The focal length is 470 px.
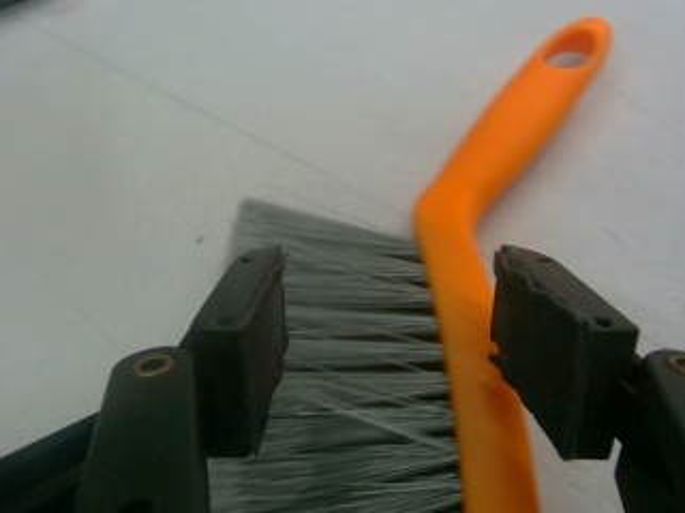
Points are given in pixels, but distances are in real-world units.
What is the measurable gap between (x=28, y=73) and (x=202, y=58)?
3.88 inches

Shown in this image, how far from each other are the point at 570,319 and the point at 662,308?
8.4 centimetres

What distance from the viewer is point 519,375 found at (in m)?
0.086

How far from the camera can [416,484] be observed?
0.331 ft

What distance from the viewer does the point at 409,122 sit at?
18.5 cm

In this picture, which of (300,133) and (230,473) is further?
(300,133)

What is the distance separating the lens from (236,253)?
0.549 ft

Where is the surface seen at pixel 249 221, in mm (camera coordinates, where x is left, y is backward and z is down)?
(35, -174, -13)

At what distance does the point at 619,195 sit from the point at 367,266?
0.087 metres

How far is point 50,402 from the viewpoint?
150 millimetres

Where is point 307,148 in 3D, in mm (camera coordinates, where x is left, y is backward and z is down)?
(14, -187, -43)

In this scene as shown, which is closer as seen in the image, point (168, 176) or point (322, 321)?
point (322, 321)

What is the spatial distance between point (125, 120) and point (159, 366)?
0.180m

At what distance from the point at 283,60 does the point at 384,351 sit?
153 millimetres

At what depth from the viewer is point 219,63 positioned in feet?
0.734

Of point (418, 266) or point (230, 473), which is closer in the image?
point (230, 473)

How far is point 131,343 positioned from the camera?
0.513 feet

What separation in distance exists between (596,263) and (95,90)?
0.765 feet

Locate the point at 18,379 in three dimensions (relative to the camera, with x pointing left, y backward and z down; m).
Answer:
(0.109, -0.156, 0.041)

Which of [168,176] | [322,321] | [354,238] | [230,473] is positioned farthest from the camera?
[168,176]

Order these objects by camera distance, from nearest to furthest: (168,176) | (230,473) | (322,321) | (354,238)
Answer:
(230,473)
(322,321)
(354,238)
(168,176)

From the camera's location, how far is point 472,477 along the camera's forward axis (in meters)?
0.096

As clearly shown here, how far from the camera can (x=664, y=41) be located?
183 mm
